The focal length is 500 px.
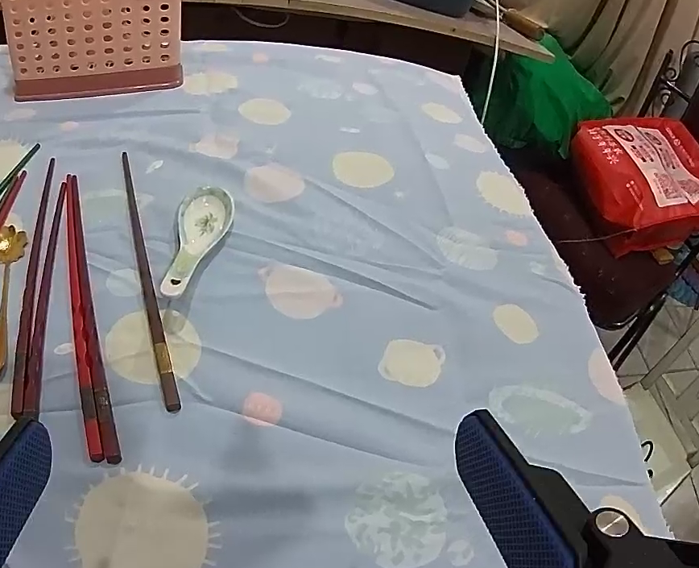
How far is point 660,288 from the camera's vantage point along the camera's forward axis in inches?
37.52

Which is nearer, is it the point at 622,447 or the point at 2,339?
the point at 2,339

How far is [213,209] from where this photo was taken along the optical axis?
0.341 meters

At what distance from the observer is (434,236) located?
0.373 meters

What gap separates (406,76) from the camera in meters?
0.598

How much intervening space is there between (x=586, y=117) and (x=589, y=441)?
3.169 feet

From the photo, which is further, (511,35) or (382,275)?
(511,35)

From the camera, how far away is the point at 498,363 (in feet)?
0.995

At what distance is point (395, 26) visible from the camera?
0.849 meters

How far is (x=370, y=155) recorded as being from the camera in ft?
1.424

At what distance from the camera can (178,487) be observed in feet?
0.681

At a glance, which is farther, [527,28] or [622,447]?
[527,28]

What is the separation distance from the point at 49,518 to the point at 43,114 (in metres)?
0.390

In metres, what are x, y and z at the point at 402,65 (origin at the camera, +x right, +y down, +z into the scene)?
(0.080, -0.292, 0.630)

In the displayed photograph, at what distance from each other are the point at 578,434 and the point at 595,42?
4.312 ft

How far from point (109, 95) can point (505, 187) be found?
1.319ft

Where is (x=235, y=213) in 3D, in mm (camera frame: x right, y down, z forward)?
(-80, -50, 345)
